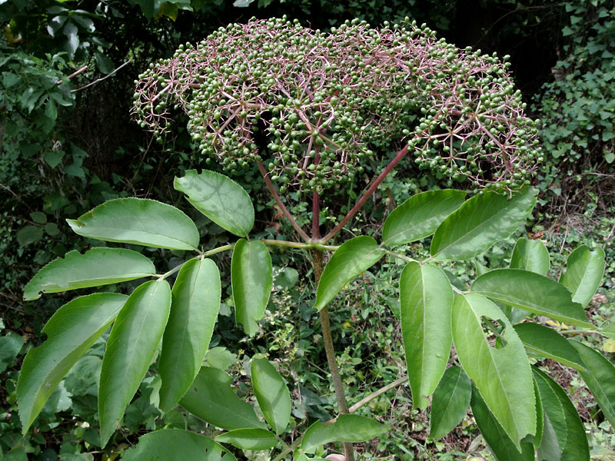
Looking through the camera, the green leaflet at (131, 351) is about 0.361 m away.
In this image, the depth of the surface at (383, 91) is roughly 0.431 m.
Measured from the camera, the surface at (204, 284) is 0.386 m away.
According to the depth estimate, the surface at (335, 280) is 0.393 m from the camera.
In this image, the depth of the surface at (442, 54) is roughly 0.439 m.
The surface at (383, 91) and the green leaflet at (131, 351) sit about 0.248 m from each other.
